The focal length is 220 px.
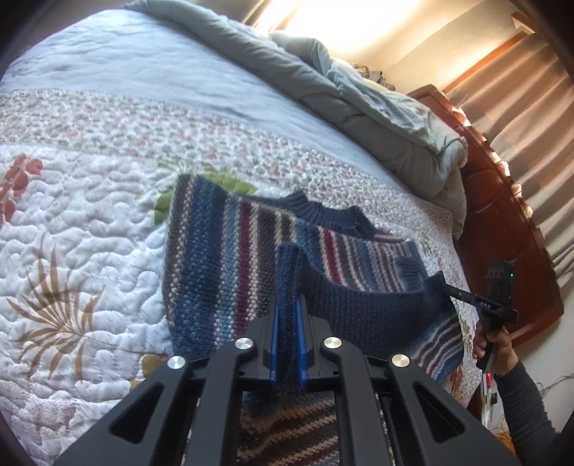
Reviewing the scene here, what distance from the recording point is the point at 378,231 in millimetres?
401

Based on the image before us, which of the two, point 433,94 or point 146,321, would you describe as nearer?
point 146,321

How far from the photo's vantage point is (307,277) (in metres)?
0.14

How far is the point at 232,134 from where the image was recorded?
324 millimetres

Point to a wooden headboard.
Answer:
(502, 214)

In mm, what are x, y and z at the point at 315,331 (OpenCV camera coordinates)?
(12, 36, 86)

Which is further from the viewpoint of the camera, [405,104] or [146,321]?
[405,104]

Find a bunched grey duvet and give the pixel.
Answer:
(358, 96)

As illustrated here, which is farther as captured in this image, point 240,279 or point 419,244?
point 419,244

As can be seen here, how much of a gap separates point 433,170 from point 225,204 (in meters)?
0.84

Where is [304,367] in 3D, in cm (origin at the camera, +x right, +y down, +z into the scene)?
(0.6, 4.3, 6.8)

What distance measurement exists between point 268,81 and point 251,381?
0.76 m

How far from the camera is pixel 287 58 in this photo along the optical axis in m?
0.53

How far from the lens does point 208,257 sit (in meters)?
0.16

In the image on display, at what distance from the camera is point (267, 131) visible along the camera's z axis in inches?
15.34

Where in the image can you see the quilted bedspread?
(72, 251)

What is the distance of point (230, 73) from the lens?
1.530ft

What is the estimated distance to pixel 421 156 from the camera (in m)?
0.67

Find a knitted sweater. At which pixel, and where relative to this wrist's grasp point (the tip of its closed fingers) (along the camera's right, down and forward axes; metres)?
(222, 258), offset (-0.049, -0.023, 0.034)

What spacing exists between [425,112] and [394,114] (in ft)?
1.16

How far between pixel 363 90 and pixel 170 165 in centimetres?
75.7
